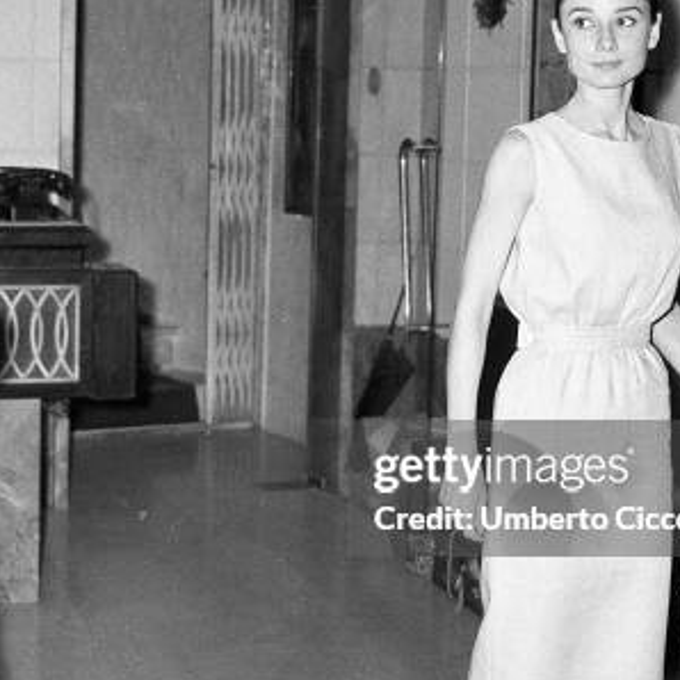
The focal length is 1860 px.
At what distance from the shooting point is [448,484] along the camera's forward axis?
286 centimetres

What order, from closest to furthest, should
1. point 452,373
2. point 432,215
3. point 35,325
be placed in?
point 452,373
point 35,325
point 432,215

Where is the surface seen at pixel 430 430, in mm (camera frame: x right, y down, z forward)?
(266, 266, 5558)

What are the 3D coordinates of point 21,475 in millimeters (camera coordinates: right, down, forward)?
(-872, 373, 5082)

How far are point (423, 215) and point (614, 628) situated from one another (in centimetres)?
333

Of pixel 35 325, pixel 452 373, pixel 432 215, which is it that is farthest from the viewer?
pixel 432 215

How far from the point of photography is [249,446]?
7723 mm

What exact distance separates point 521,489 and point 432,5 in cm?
350

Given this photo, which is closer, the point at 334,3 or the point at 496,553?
the point at 496,553

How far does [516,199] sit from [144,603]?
8.66 feet

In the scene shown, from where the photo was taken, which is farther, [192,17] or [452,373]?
[192,17]

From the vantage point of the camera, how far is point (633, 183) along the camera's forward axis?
2.90 meters

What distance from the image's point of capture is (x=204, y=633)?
489 centimetres

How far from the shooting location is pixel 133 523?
619cm

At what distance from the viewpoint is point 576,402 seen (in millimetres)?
2884

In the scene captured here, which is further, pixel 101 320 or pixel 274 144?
pixel 274 144

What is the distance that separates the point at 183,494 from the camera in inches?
263

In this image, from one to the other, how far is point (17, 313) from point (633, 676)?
247cm

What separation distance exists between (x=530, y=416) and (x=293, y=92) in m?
4.79

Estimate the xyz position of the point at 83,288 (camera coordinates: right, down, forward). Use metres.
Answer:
(-0.69, -0.14, 4.99)

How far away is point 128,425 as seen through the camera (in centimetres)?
797

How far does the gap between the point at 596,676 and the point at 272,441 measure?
16.3 ft

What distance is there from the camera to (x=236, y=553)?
5761mm
